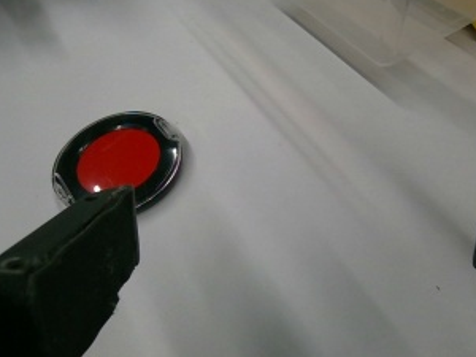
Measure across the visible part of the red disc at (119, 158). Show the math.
Physical span: about 3.9 cm
Opposite edges: (78, 164), (159, 154)
Span in the image = sqrt((159 - 78)^2 + (164 - 154)^2) = 82 px
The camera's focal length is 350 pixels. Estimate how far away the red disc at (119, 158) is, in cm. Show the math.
Depth = focal length * physical span / span in the image = 350 * 3.9 / 82 = 16.6 cm
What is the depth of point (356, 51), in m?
0.22
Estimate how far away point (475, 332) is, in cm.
12.5
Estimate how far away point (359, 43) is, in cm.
22.0
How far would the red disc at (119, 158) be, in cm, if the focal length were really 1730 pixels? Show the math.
Depth = focal length * physical span / span in the image = 1730 * 3.9 / 82 = 82.3 cm
